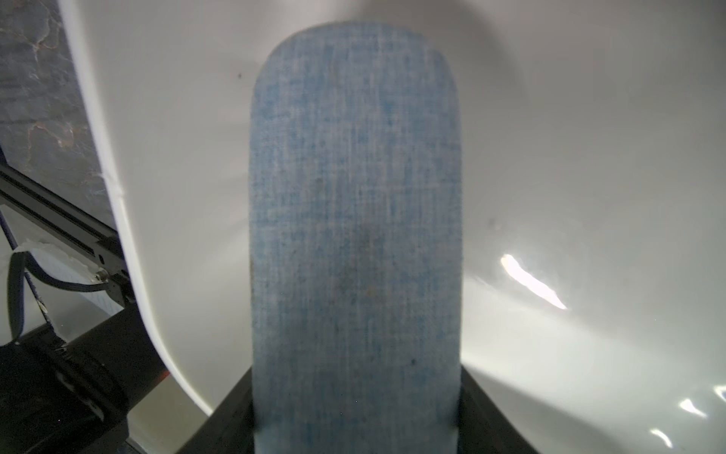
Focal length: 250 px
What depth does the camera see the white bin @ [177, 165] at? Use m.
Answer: 0.092
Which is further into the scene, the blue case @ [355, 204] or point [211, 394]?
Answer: point [211, 394]
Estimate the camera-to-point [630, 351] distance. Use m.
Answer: 0.105
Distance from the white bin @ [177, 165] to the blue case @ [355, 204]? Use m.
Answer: 0.072
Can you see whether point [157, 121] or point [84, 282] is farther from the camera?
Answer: point [84, 282]
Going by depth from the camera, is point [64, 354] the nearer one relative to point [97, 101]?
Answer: no
